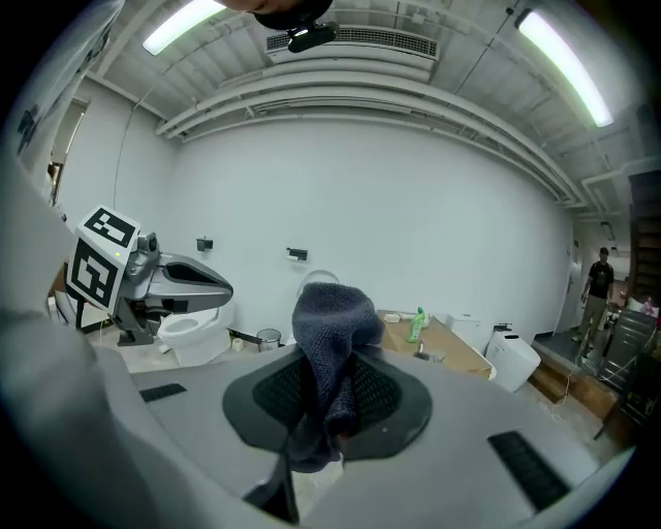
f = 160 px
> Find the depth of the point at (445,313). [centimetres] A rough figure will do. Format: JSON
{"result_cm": 131}
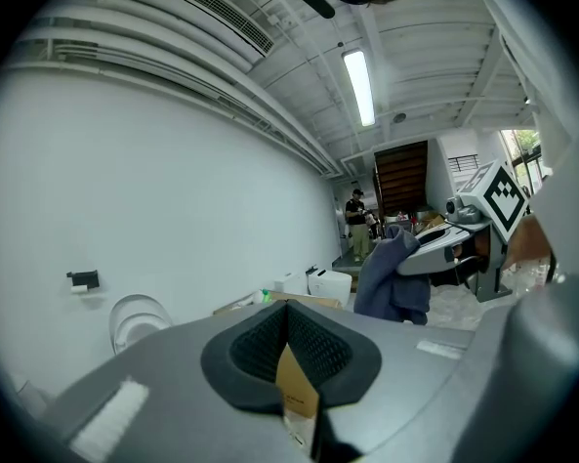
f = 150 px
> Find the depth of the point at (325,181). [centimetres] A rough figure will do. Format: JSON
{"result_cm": 370}
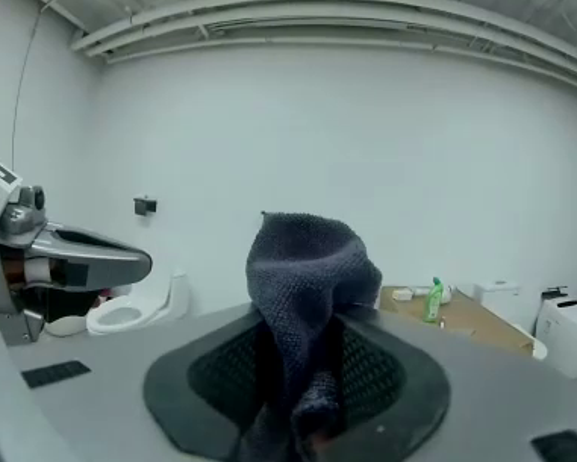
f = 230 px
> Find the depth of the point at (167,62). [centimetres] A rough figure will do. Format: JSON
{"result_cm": 160}
